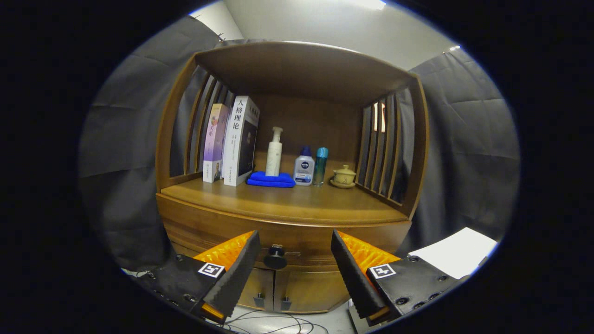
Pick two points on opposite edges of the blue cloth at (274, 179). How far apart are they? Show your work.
Actual size ≈ 12.8 cm
Edges: (249, 177), (294, 181)
Apparent size = √((294 − 249)² + (181 − 177)²) = 45 px
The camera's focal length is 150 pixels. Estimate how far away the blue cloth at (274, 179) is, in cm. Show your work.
Distance from the camera = focal length × actual size / apparent size = 150 × 12.8 / 45 = 42.7 cm
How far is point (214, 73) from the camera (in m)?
0.301
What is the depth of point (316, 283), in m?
0.244
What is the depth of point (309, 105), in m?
0.548
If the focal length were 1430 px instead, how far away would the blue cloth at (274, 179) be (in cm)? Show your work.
Distance from the camera = focal length × actual size / apparent size = 1430 × 12.8 / 45 = 406.8 cm
